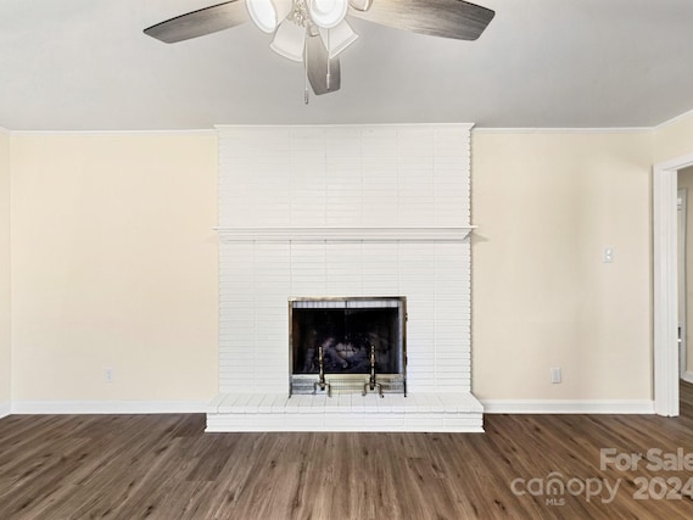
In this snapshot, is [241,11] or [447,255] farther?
[447,255]

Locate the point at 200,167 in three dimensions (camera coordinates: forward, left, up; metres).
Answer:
(2.96, 1.22, 0.77)

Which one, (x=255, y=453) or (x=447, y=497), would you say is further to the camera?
(x=255, y=453)

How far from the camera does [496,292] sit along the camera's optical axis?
9.86 feet

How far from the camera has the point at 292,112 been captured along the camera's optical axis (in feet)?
8.60

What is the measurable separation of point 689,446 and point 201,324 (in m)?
3.61

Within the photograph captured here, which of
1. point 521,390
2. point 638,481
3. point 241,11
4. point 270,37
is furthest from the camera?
point 521,390

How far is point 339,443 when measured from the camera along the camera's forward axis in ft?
8.10

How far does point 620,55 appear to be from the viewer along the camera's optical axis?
1932 mm

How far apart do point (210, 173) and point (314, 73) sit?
1741mm

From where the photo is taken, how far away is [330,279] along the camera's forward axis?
2.94 metres

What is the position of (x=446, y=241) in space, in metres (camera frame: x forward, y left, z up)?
(2.94, -0.81, 0.15)

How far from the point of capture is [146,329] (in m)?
2.94

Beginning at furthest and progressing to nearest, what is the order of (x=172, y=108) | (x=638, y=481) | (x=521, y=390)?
1. (x=521, y=390)
2. (x=172, y=108)
3. (x=638, y=481)

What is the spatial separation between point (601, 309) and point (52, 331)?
4540 millimetres

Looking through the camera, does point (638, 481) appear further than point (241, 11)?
Yes

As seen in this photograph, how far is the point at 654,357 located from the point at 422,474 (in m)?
2.27

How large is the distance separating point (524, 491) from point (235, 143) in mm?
3040

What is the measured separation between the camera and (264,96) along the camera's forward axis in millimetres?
2364

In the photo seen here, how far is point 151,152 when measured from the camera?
2.95m

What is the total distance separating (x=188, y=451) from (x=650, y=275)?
3.79 m

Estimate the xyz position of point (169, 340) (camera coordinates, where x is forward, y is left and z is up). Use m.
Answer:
(2.95, 1.47, -0.67)

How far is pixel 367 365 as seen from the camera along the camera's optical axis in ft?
9.86
